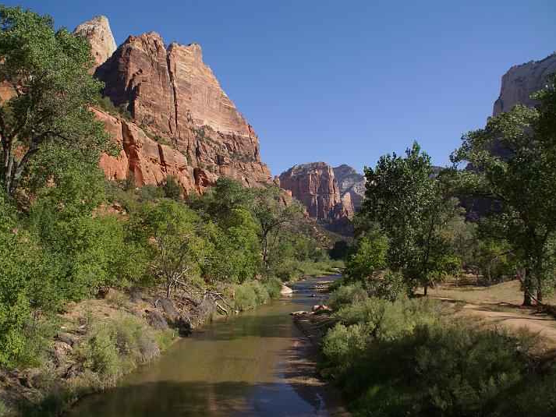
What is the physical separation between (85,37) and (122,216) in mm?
23482

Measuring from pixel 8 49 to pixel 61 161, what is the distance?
16.5 feet

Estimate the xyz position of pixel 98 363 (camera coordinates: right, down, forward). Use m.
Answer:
(-6.82, 5.90, 14.69)

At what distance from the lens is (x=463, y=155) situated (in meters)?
21.2

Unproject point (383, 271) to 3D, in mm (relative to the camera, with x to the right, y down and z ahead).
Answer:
(9058, 5454, 34093)

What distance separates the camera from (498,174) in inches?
734

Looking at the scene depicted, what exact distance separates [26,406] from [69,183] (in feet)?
31.8

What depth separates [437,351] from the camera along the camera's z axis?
11437mm

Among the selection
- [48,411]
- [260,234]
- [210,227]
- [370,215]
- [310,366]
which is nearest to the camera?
[48,411]

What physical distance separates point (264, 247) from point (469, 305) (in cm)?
3934

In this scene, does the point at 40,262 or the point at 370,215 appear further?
the point at 370,215

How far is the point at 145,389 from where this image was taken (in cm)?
1482

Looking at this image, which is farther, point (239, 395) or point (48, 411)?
point (239, 395)

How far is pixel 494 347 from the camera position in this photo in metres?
10.7

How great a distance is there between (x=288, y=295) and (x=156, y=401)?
34.7 meters

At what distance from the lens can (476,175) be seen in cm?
2107

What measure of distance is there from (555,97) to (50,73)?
61.1 ft

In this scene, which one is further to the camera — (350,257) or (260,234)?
(260,234)

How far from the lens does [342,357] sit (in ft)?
53.9

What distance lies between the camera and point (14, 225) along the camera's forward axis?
555 inches

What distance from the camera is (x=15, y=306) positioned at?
1028 cm

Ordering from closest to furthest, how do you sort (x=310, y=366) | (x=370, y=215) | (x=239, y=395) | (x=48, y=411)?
(x=48, y=411) < (x=239, y=395) < (x=310, y=366) < (x=370, y=215)

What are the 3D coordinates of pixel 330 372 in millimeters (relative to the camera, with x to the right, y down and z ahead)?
(2174, 6851, 16461)
